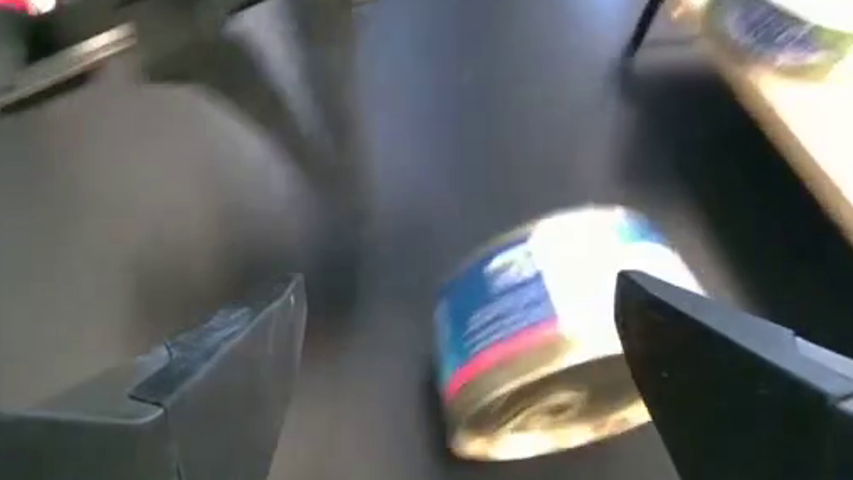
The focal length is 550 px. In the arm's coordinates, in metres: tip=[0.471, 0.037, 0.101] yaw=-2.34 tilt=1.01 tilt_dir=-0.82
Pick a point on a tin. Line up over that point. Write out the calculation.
Tin: pixel (557, 342)
Going straight down, the gripper lands at: (436, 389)
Gap right in the picture ~ 0.028 m
Gap up in the picture ~ 0.004 m
Picture right, in the arm's axes = (cos(yaw), sin(yaw)) = (cos(-2.34), sin(-2.34)) = (-0.696, -0.718)
Picture up, in the arm's axes = (-sin(yaw), cos(yaw)) = (0.718, -0.696)
Move = gap right * picture right + gap up * picture up = 0.028 * (-0.696, -0.718) + 0.004 * (0.718, -0.696) = (-0.017, -0.023) m
Target = tip + move = (0.471, 0.037) + (-0.017, -0.023) = (0.454, 0.014) m
Length of the move = sqrt((-0.017)**2 + (-0.023)**2) = 0.029 m
Already lined up (within 0.02 m)? 0.029 >= 0.02, so no
